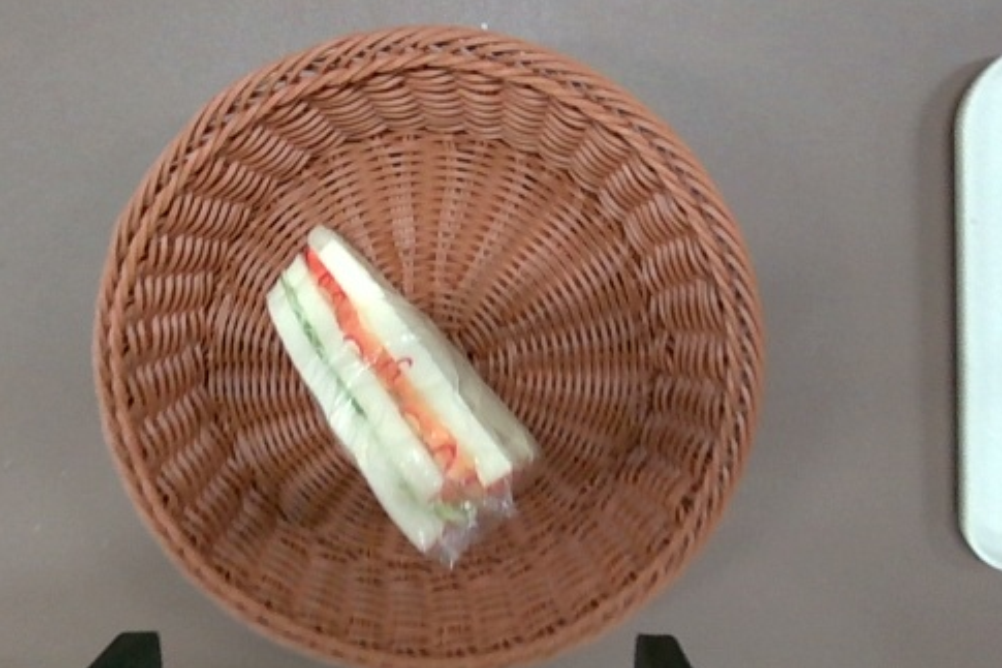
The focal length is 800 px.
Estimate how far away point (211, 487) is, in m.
0.390
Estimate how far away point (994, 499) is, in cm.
42.3
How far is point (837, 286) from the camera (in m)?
0.395
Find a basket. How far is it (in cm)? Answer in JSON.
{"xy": [503, 180], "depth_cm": 36.9}
